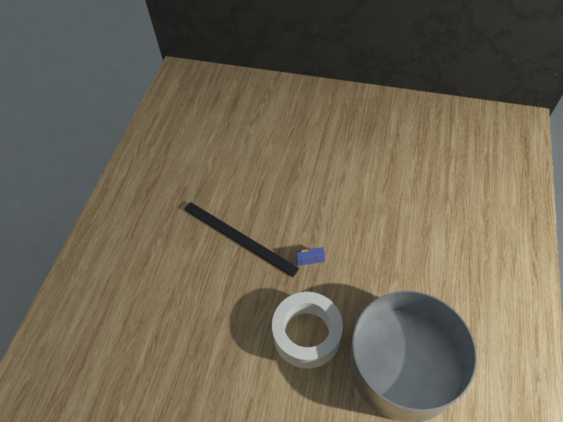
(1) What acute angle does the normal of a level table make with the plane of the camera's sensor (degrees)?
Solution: 57
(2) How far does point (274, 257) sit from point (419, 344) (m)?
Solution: 0.295
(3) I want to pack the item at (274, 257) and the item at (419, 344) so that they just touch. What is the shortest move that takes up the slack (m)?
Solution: 0.149
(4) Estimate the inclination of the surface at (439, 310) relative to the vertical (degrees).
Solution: 0
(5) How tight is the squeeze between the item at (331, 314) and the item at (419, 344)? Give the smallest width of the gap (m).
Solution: 0.018
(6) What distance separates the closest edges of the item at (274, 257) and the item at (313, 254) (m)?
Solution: 0.005
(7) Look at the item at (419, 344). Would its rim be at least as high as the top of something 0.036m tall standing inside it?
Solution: yep
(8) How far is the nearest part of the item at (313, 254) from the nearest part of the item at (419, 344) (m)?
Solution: 0.134
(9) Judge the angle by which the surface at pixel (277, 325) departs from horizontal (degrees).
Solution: 0
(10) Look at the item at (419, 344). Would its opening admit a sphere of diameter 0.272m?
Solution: nope
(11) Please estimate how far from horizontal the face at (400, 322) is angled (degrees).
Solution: 0
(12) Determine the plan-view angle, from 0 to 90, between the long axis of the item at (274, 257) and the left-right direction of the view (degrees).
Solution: 35
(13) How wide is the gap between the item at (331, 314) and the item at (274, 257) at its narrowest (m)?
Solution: 0.052
